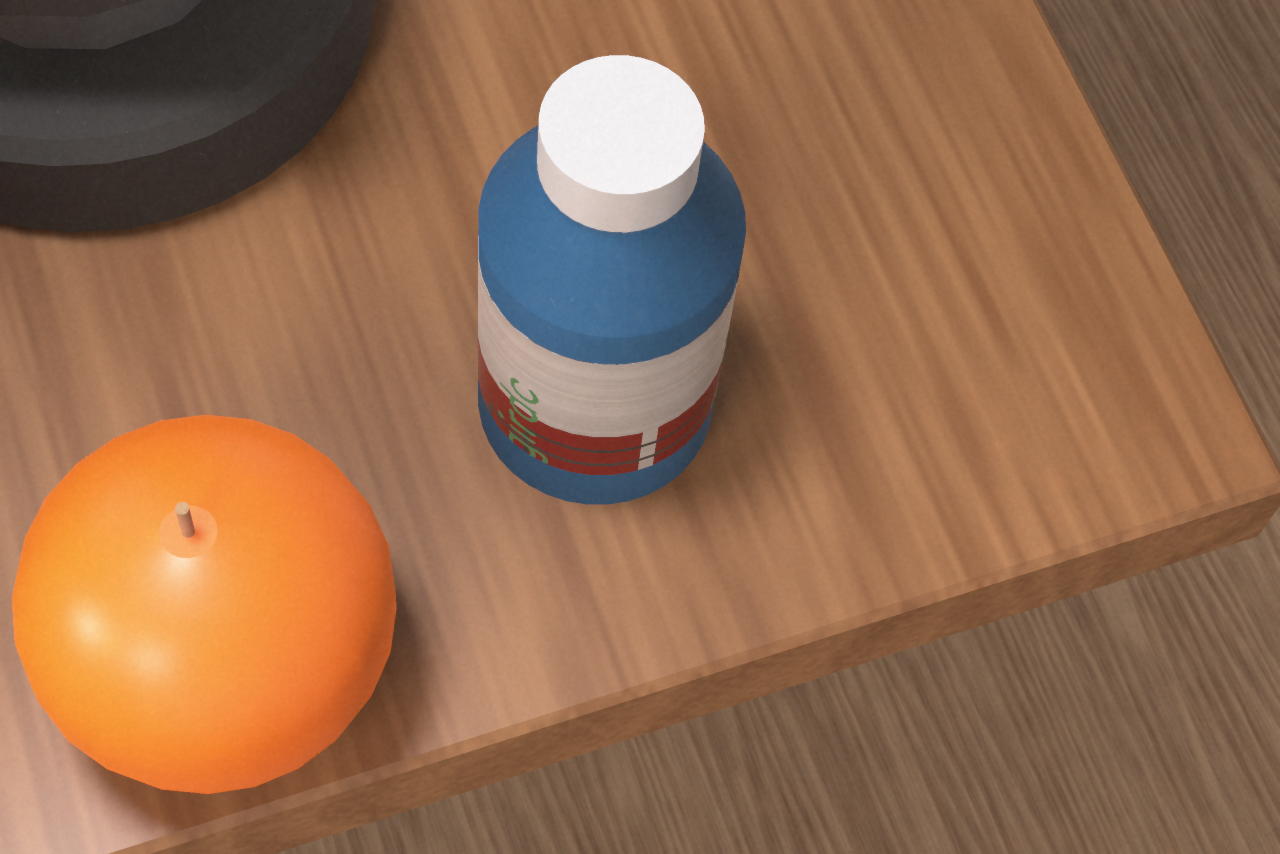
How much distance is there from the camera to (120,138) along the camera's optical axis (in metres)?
0.51

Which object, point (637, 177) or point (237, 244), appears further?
point (237, 244)

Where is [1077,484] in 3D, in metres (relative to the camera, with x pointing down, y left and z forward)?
(0.013, -0.096, 0.525)

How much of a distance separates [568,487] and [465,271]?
0.06 meters

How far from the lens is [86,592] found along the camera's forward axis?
0.43 meters

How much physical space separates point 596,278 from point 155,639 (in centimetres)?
10.4

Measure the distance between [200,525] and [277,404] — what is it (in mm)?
90

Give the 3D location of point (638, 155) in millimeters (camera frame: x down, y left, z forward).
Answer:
(-49, 0, 428)

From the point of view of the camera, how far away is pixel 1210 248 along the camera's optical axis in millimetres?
1532

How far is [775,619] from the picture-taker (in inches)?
19.91

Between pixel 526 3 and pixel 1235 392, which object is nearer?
pixel 1235 392

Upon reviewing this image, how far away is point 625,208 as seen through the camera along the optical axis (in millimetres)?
428

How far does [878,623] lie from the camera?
1.676 feet

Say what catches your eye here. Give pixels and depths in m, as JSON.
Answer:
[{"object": "bottle", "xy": [606, 285], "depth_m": 0.443}]

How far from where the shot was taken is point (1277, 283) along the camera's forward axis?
1523mm

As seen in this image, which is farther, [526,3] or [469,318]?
[526,3]

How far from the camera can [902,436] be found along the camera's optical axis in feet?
1.73
